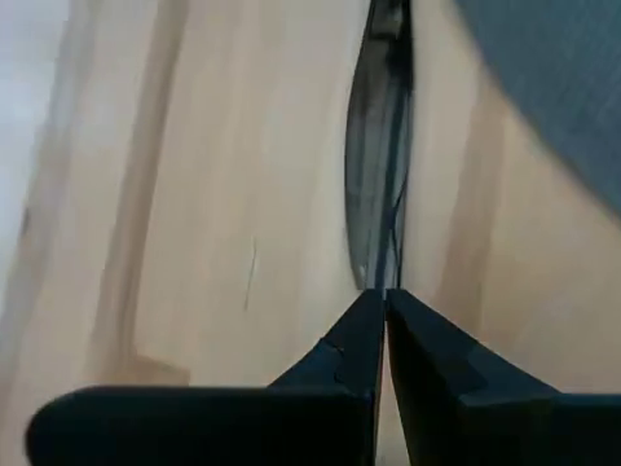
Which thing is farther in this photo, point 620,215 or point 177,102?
point 177,102

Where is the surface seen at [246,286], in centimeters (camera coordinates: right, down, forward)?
(-2.1, 1.8, 14.0)

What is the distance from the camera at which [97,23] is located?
0.179 metres

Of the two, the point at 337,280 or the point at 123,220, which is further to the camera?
the point at 123,220

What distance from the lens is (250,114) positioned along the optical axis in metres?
0.148

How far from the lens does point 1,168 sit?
0.605 ft

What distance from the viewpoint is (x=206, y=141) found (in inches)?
6.04

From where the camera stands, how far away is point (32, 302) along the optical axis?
0.553 ft

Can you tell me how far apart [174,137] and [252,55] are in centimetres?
4.1

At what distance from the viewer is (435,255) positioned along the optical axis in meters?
0.119

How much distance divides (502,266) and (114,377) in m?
0.135

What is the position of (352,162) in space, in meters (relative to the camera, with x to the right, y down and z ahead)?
(0.013, -0.022, 0.130)

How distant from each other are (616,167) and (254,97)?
0.115 meters

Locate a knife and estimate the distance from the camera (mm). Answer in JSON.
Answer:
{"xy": [377, 170], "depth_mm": 127}

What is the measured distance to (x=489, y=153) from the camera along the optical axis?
0.388 feet

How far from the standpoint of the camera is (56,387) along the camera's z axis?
0.524 ft

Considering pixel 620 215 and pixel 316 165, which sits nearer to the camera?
pixel 620 215

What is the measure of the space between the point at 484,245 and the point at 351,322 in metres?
0.056
